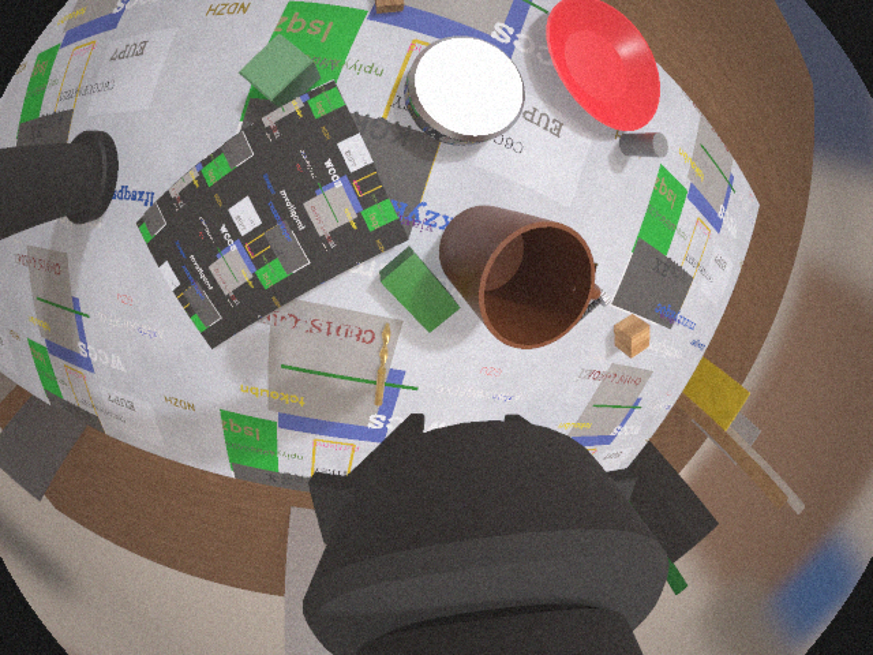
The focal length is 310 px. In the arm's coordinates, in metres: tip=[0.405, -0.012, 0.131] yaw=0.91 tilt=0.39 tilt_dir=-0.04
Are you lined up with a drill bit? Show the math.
Drill bit: at (382, 367)
Where the gripper would land: (420, 311)
Error right in the image ≈ -0.034 m
Error up in the image ≈ -0.063 m
Image right, in the arm's axes = (cos(yaw), sin(yaw)) = (cos(0.91), sin(0.91)) = (0.614, 0.790)
Image up, in the arm's axes = (-sin(yaw), cos(yaw)) = (-0.790, 0.614)
Move = error right × image right + error up × image up = -0.034 × (0.614, 0.790) + (-0.063) × (-0.790, 0.614) = (0.029, -0.066) m
Goal = tip + move = (0.405, -0.012) + (0.029, -0.066) = (0.434, -0.078) m
Distance to move = √(0.029² + (-0.066)²) = 0.072 m
Lined up (within 0.02 m)? 0.072 ≥ 0.02, so no
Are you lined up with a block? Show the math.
Block: at (418, 289)
Where the gripper would land: (420, 311)
Error right in the image ≈ -0.002 m
Error up in the image ≈ 0.017 m
Image right, in the arm's axes = (cos(yaw), sin(yaw)) = (cos(0.91), sin(0.91)) = (0.614, 0.790)
Image up, in the arm's axes = (-sin(yaw), cos(yaw)) = (-0.790, 0.614)
Move = error right × image right + error up × image up = -0.002 × (0.614, 0.790) + 0.017 × (-0.790, 0.614) = (-0.015, 0.009) m
Goal = tip + move = (0.405, -0.012) + (-0.015, 0.009) = (0.390, -0.003) m
Distance to move = √((-0.015)² + 0.009²) = 0.017 m
Lined up (within 0.02 m)? 0.017 < 0.02, so yes
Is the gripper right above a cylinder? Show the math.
Cylinder: at (644, 145)
Where the gripper would land: (420, 311)
Error right in the image ≈ 0.203 m
Error up in the image ≈ 0.153 m
Image right, in the arm's axes = (cos(yaw), sin(yaw)) = (cos(0.91), sin(0.91)) = (0.614, 0.790)
Image up, in the arm's axes = (-sin(yaw), cos(yaw)) = (-0.790, 0.614)
Move = error right × image right + error up × image up = 0.203 × (0.614, 0.790) + 0.153 × (-0.790, 0.614) = (0.004, 0.254) m
Goal = tip + move = (0.405, -0.012) + (0.004, 0.254) = (0.409, 0.242) m
Distance to move = √(0.004² + 0.254²) = 0.254 m
Lined up (within 0.02 m)? 0.254 ≥ 0.02, so no
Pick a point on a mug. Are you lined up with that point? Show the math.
Mug: at (523, 276)
Where the gripper would land: (420, 311)
Error right in the image ≈ 0.090 m
Error up in the image ≈ 0.021 m
Image right, in the arm's axes = (cos(yaw), sin(yaw)) = (cos(0.91), sin(0.91)) = (0.614, 0.790)
Image up, in the arm's axes = (-sin(yaw), cos(yaw)) = (-0.790, 0.614)
Move = error right × image right + error up × image up = 0.090 × (0.614, 0.790) + 0.021 × (-0.790, 0.614) = (0.039, 0.084) m
Goal = tip + move = (0.405, -0.012) + (0.039, 0.084) = (0.444, 0.072) m
Distance to move = √(0.039² + 0.084²) = 0.093 m
Lined up (within 0.02 m)? 0.093 ≥ 0.02, so no
